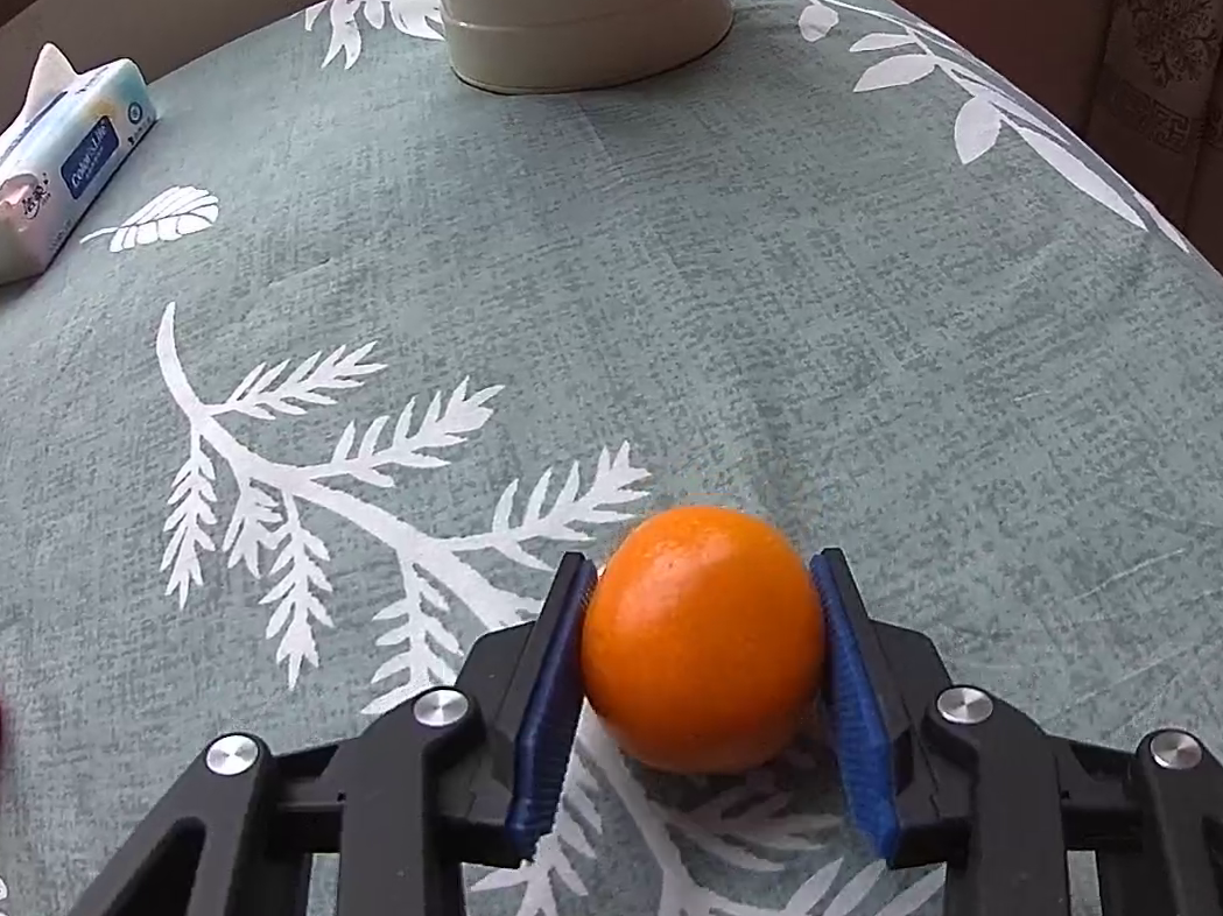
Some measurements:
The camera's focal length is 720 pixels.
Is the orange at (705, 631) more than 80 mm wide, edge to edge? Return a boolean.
false

